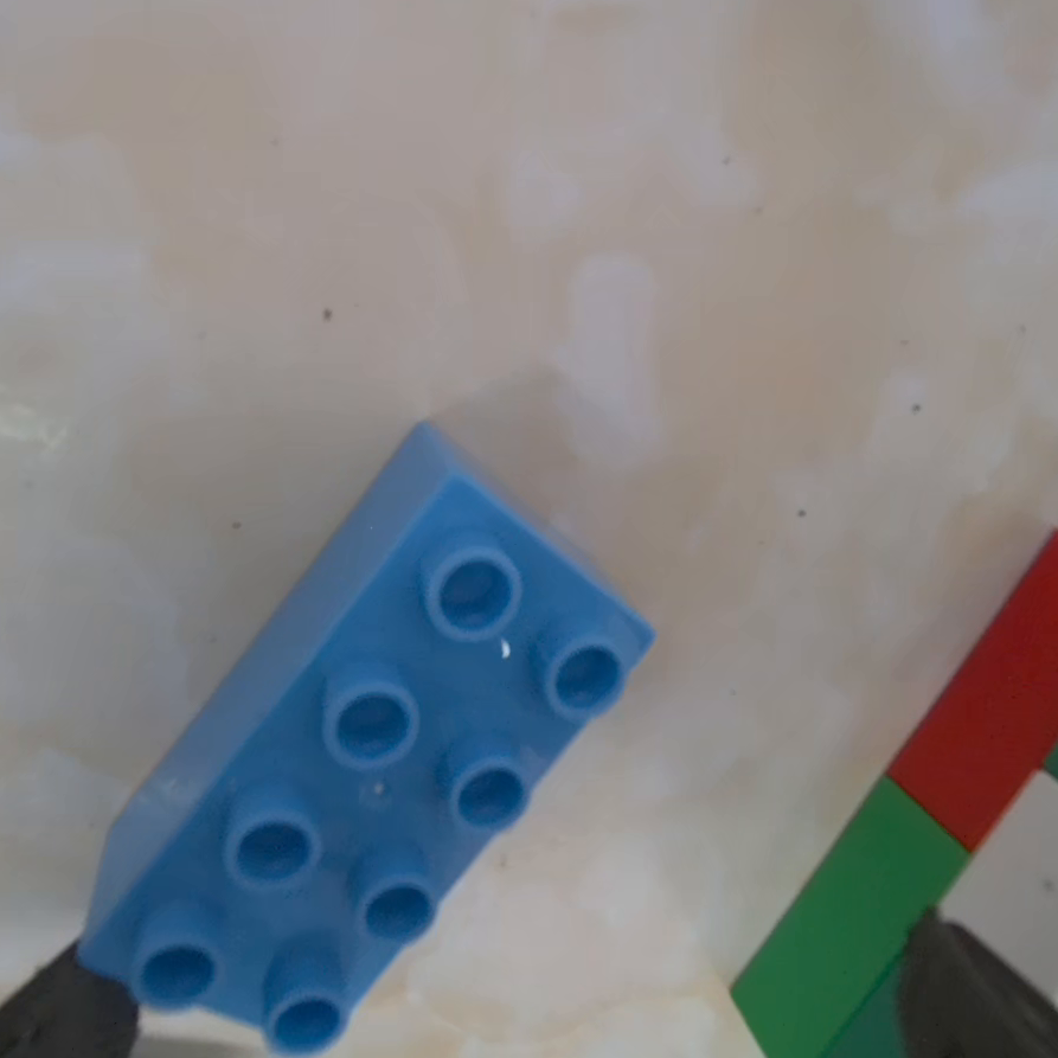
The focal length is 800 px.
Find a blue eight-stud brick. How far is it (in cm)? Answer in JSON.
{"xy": [371, 758], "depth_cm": 8.0}
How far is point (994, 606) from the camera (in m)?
0.134
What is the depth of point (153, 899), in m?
0.081
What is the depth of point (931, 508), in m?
0.123
